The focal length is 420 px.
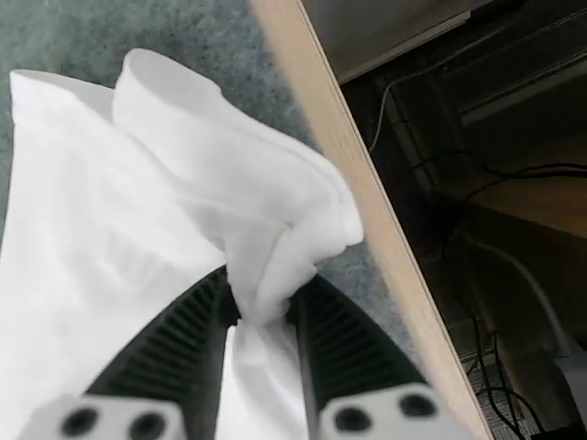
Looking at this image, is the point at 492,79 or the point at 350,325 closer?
the point at 350,325

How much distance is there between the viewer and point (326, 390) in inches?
3.33

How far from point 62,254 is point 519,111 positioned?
2.889ft

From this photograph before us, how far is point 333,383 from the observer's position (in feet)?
0.283

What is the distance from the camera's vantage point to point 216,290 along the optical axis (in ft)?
0.381

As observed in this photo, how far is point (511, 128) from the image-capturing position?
83.3 centimetres

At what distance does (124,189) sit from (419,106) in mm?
821

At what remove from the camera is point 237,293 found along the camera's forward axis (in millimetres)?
127

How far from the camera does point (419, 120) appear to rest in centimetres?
87.2

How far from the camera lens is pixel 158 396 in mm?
82

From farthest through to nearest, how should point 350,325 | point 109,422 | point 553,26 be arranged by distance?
1. point 553,26
2. point 350,325
3. point 109,422

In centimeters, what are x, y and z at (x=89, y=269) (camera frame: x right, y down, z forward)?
(-8.0, 2.2, 16.9)

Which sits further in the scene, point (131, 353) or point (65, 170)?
point (65, 170)

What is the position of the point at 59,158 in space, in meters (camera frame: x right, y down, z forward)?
(-0.087, -0.022, 0.160)

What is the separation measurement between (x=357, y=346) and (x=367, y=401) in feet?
0.060

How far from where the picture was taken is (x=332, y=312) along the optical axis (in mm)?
108

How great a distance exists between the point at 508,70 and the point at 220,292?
884 mm
